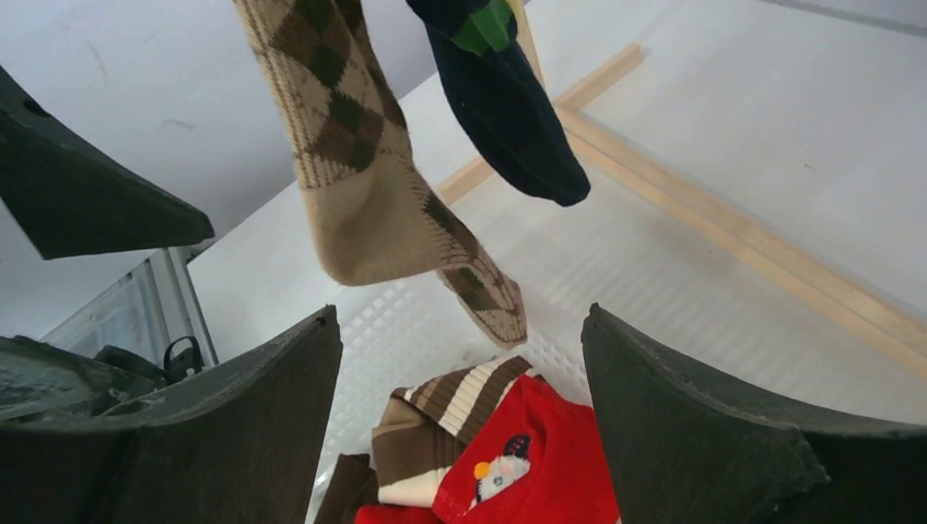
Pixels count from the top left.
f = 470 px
Query: How far ahead of the fingertips, in the direction they point, is the argyle sock at [390, 235]? [centimetres]
Result: 1.5cm
Query: If I wanted my jaws lined up with the argyle sock at [390, 235], how far would I slide sideways? [centimetres]
Result: 2.2cm to the left
